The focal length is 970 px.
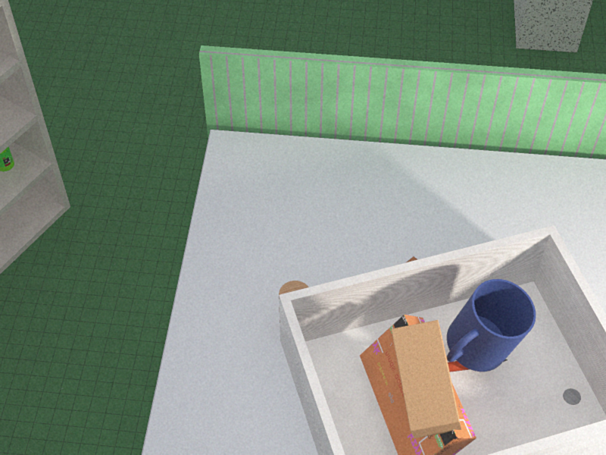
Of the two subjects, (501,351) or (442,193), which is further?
(442,193)

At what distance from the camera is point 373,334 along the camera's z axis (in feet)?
4.526

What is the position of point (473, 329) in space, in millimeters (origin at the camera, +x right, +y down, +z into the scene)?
(221, 132, 1255)

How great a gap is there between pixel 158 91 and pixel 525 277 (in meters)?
1.472

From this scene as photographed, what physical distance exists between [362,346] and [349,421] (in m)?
0.117

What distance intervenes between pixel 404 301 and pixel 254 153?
1.268ft

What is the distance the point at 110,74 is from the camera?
266.4 cm

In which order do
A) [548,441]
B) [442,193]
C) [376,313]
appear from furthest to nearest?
[442,193], [376,313], [548,441]

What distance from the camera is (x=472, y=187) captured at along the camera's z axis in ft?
5.077

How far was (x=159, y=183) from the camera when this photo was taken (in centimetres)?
243.1

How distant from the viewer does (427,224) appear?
1502mm

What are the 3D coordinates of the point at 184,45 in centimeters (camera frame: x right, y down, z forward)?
(-33.5, -51.5, 273.7)

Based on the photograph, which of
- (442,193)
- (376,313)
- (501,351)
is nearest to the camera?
(501,351)

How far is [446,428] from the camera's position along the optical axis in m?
1.171

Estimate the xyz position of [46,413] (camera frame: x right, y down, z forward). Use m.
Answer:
(-0.543, 0.394, 2.049)

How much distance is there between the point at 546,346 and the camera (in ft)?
4.490

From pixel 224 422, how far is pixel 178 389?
8.2 centimetres

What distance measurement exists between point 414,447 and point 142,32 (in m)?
1.853

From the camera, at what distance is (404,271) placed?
1304 millimetres

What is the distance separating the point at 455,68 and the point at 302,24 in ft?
4.452

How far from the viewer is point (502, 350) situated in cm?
127.1

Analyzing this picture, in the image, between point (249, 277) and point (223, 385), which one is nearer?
point (223, 385)

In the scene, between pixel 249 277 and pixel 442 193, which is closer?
pixel 249 277
